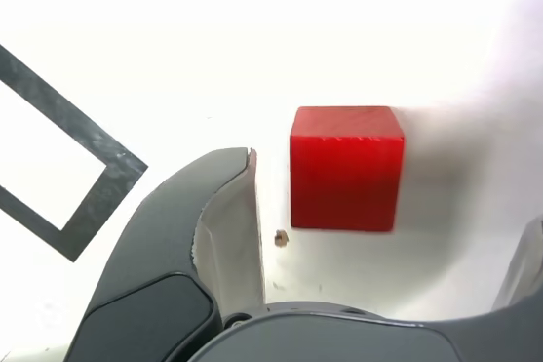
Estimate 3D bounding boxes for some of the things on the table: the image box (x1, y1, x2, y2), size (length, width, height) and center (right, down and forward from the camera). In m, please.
- red cube: [290, 106, 405, 232], [0.039, 0.038, 0.042], [0.029, -0.008, 0.158] m

